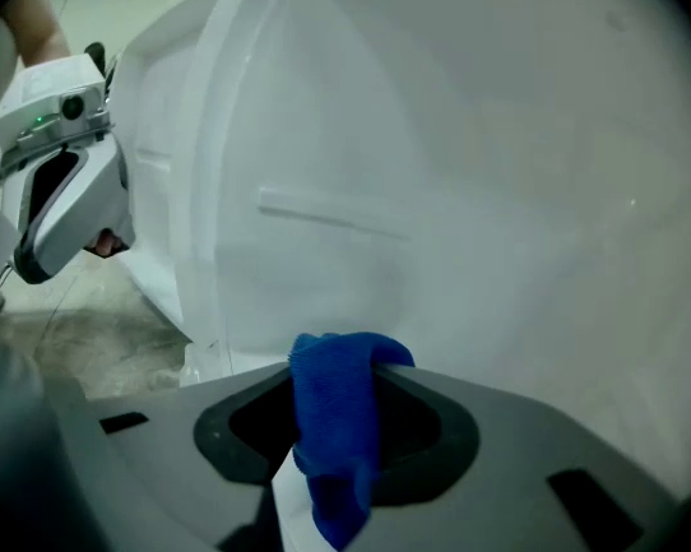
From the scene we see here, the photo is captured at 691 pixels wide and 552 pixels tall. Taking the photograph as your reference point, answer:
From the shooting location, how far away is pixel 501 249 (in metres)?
0.130

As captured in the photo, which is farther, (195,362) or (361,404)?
(195,362)

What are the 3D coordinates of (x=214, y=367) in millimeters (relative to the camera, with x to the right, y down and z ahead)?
(-128, 93, 158)

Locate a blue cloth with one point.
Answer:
[337,460]

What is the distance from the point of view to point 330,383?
0.085m

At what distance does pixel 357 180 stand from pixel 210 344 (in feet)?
0.664

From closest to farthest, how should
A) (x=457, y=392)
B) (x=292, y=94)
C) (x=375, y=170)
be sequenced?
(x=457, y=392), (x=292, y=94), (x=375, y=170)

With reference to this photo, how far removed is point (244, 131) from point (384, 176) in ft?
0.338

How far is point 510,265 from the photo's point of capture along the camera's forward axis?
12.6cm

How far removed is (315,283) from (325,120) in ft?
0.397

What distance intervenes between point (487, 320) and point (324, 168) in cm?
17.5

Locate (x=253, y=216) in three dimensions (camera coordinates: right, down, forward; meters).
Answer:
(-0.066, -0.043, 0.126)

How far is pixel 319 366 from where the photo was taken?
0.088 meters

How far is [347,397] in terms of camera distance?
0.082m

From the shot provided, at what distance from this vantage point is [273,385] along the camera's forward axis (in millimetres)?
73

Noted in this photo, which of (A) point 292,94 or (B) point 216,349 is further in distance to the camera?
(B) point 216,349

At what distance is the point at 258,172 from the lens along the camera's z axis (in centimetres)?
11.3

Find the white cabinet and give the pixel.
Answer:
(496, 204)

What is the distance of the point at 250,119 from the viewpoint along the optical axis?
9.4 centimetres
